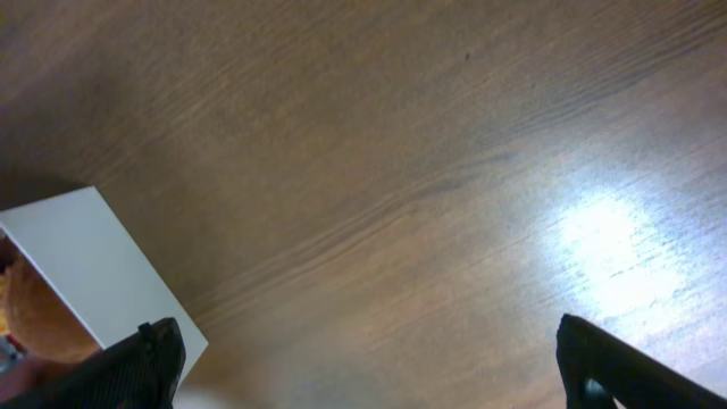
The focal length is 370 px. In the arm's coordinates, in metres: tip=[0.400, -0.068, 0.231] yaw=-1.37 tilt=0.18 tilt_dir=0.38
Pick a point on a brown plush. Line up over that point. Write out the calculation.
Brown plush: pixel (47, 328)
Going straight down, the gripper lands at: (370, 176)
Gap right in the image ≈ -0.266 m
Gap up in the image ≈ -0.118 m
Image right, in the arm's axes = (cos(yaw), sin(yaw)) = (cos(-1.37), sin(-1.37)) = (0.199, -0.980)
Image up, in the arm's axes = (-sin(yaw), cos(yaw)) = (0.980, 0.199)
Move = gap right × image right + gap up × image up = -0.266 × (0.199, -0.980) + (-0.118) × (0.980, 0.199) = (-0.169, 0.237) m
Target = tip + move = (0.400, -0.068) + (-0.169, 0.237) = (0.231, 0.169) m
Distance to move = √((-0.169)² + 0.237²) = 0.291 m
Lined up already (within 0.02 m)? 0.291 ≥ 0.02, so no
